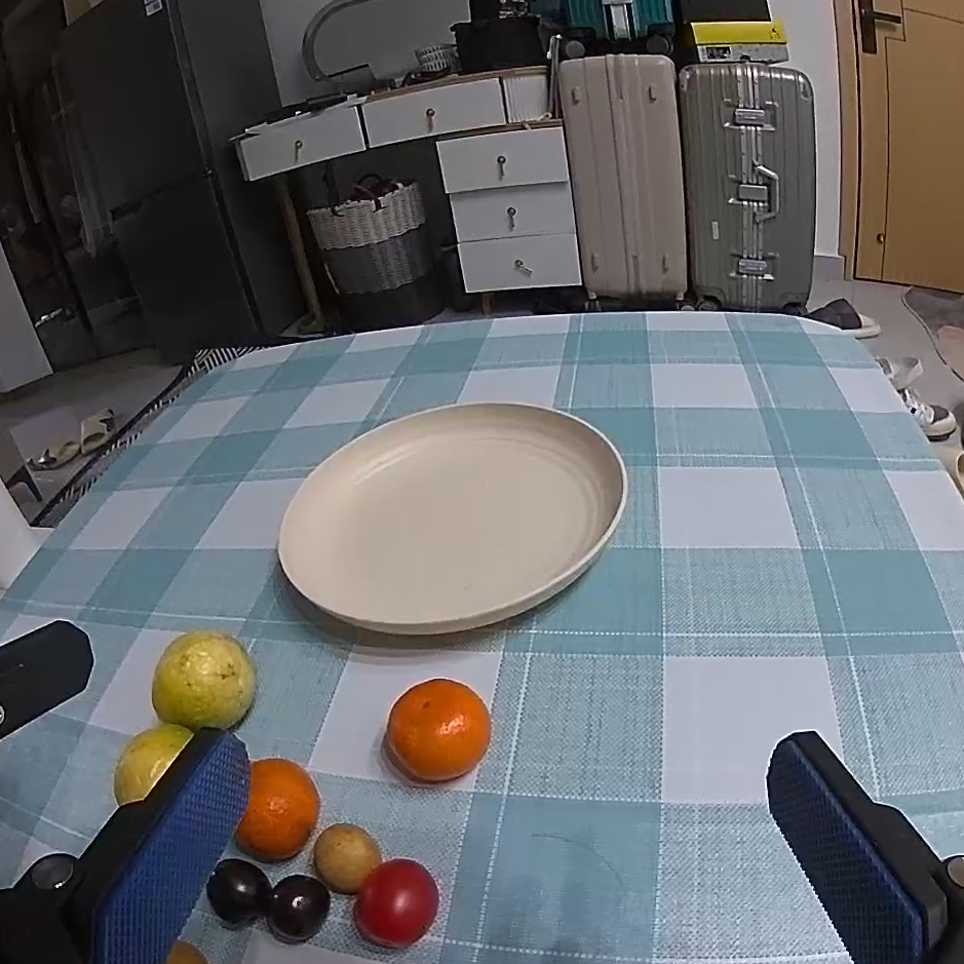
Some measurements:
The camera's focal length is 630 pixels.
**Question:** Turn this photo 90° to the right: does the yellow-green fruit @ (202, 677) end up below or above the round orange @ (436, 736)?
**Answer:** above

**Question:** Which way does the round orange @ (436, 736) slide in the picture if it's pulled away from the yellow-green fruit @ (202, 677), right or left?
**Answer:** right

